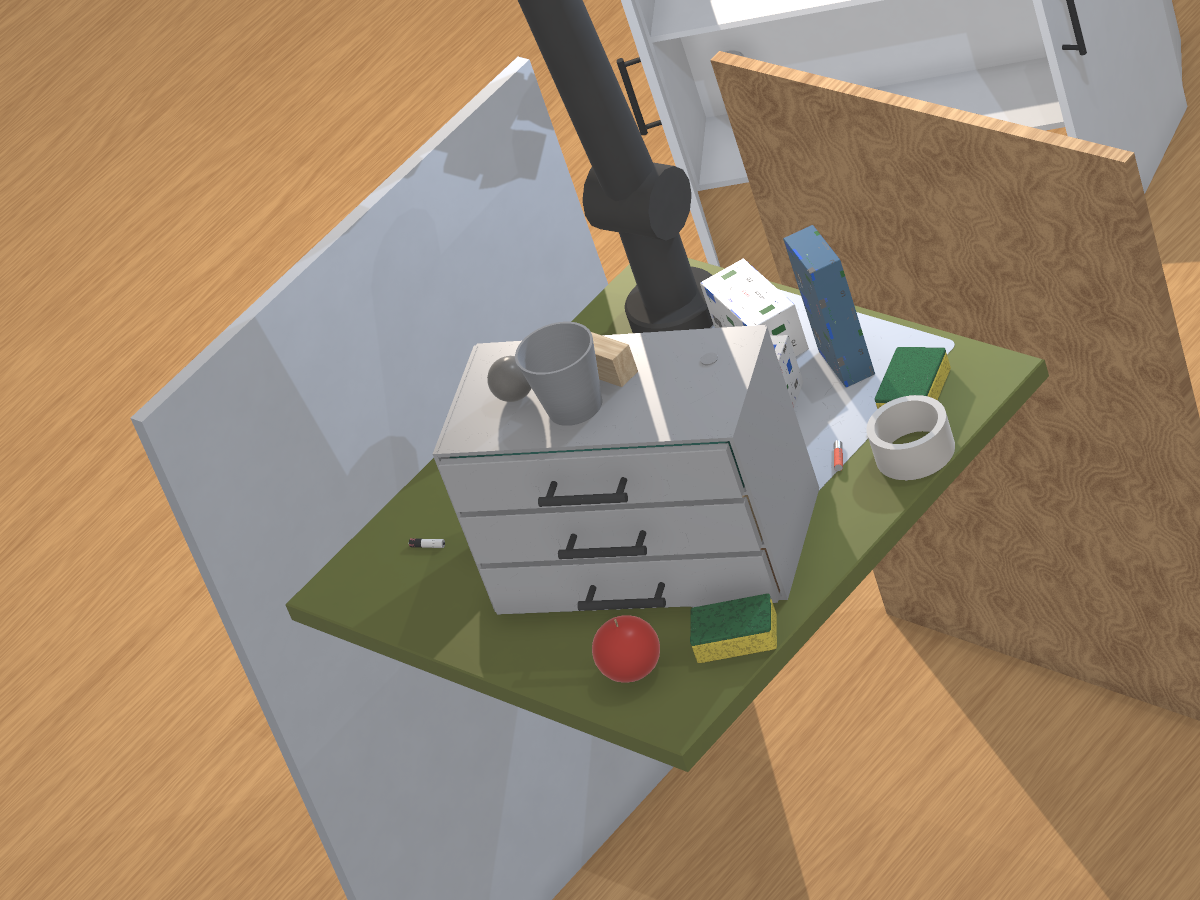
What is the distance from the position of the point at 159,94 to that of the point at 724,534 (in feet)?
10.131

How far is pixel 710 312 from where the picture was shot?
5.295 m

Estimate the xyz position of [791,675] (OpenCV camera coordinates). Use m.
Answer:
(0.270, 0.318, 6.065)

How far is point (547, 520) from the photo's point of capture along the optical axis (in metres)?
4.878

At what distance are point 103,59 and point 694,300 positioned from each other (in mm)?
2767

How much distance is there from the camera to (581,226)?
5.553 m

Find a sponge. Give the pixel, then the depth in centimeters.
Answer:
(733, 628), 482.9 centimeters

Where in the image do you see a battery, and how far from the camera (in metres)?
[838,455], 5.045 metres

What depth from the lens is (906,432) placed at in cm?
505.5

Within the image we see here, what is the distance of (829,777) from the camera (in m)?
5.888

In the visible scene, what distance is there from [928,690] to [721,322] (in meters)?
0.901

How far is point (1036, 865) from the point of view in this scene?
5.655m

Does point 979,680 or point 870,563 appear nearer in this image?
point 870,563

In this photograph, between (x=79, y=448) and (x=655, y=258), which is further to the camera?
(x=79, y=448)

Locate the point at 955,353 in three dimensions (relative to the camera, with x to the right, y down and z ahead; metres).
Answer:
(0.425, -0.115, 5.146)

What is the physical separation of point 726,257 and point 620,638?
2105 millimetres

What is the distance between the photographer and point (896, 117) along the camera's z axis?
5.330m

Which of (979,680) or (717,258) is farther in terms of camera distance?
(717,258)

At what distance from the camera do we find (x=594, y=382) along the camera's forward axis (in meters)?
4.815
